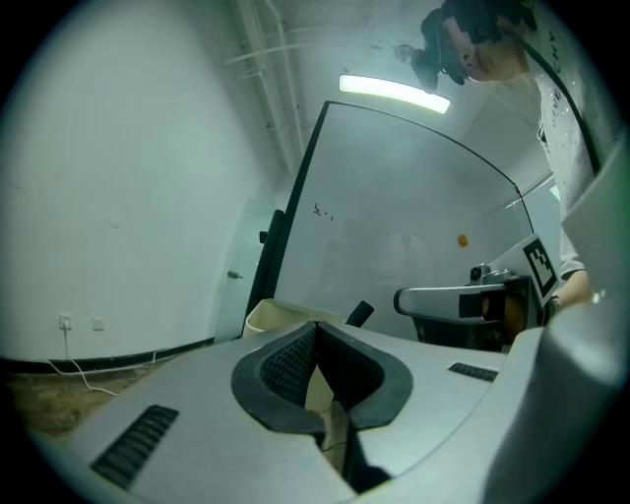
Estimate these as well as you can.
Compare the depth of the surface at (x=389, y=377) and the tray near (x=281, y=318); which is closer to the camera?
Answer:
the surface at (x=389, y=377)
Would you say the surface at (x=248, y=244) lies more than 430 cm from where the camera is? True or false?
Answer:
false
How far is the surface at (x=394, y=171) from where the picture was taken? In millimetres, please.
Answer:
344 mm
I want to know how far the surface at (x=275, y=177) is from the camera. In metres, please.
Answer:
2.51 m
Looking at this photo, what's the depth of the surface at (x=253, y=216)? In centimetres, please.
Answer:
210 cm
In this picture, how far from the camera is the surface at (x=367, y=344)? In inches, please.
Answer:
3 in
